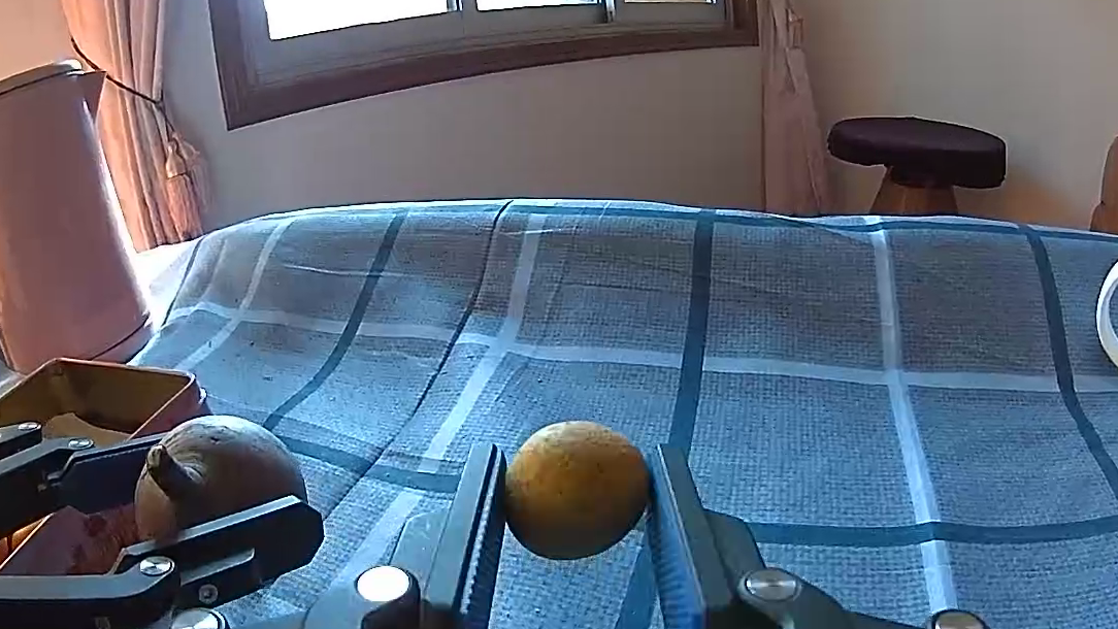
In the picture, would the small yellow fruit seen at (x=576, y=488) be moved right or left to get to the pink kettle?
left
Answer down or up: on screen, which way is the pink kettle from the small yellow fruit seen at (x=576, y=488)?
up
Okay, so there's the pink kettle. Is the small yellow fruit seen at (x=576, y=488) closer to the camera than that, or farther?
closer
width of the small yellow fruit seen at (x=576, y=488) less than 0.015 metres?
no
